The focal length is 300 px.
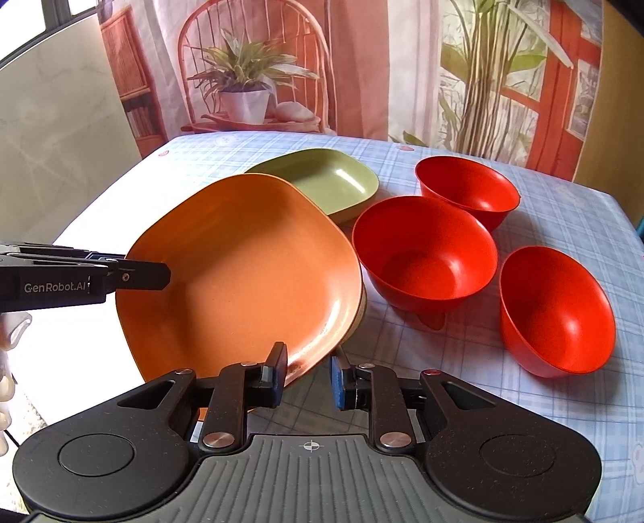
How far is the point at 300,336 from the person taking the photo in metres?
0.158

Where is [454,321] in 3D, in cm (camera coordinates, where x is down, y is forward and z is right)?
(3.4, 23.0, 12.2)

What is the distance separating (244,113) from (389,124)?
347 mm

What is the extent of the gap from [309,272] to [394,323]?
10.0 centimetres

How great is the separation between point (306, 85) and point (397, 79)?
0.625 feet

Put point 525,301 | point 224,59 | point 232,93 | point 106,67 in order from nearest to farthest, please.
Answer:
point 525,301
point 224,59
point 232,93
point 106,67

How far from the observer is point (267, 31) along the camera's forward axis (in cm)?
45.9

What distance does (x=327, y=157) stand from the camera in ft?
1.238

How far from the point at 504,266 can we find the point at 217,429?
22.3 cm

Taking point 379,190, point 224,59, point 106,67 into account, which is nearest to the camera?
point 379,190

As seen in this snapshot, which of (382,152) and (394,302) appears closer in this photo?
(394,302)

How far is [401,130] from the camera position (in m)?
0.535

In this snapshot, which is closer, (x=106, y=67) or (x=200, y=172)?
(x=200, y=172)

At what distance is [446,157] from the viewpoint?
0.311m

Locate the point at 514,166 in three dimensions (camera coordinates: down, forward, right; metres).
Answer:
(-0.201, 0.409, 0.362)

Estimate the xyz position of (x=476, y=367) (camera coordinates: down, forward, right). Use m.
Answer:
(0.067, 0.199, 0.130)

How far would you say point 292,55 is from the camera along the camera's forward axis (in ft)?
1.611

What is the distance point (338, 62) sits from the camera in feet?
1.551

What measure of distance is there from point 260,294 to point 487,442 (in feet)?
0.488

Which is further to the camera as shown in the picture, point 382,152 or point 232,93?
point 232,93

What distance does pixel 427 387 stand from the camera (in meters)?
0.077

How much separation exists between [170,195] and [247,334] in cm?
34.3

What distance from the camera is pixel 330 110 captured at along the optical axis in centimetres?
57.0
